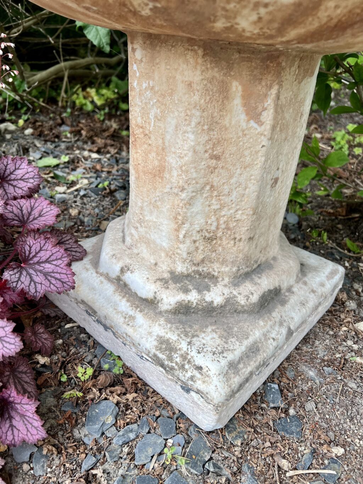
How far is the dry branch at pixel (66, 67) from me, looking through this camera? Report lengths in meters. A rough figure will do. 1.34m
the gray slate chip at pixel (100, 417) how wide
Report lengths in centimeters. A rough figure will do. 4cm
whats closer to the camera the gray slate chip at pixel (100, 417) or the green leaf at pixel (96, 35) the gray slate chip
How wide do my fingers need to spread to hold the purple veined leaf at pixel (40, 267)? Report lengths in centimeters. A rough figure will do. 8cm
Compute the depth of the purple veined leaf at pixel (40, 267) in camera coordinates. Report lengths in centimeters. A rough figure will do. 71cm
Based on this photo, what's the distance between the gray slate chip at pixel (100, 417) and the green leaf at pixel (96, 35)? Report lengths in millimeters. 643mm
